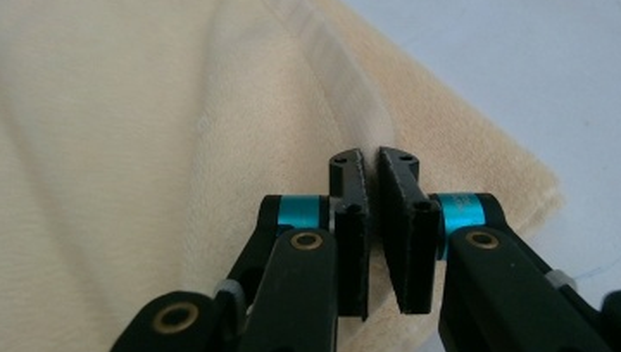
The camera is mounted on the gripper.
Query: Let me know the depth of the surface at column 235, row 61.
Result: approx. 18.7 cm
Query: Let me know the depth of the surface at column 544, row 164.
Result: approx. 15.5 cm
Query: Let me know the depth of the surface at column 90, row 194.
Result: approx. 17.0 cm
